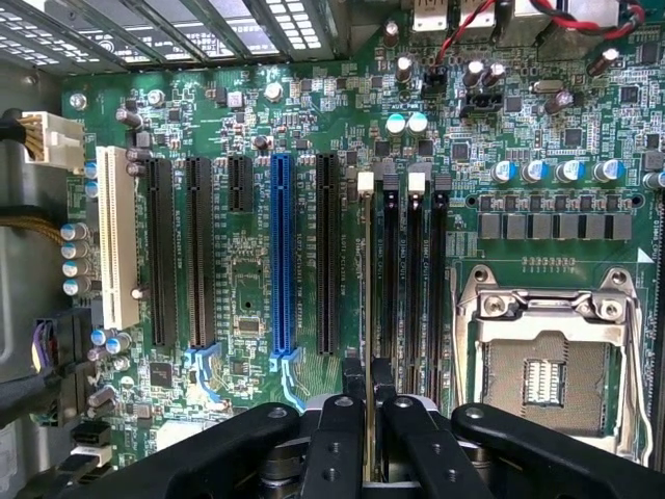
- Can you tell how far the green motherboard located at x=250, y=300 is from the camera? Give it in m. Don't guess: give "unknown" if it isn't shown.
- 0.198 m.
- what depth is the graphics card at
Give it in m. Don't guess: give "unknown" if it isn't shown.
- unknown
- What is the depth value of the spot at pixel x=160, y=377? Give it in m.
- 0.208 m.
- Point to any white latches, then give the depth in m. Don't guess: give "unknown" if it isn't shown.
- x=365, y=184, 0.165 m
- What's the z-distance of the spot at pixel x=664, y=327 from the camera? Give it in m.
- 0.168 m.
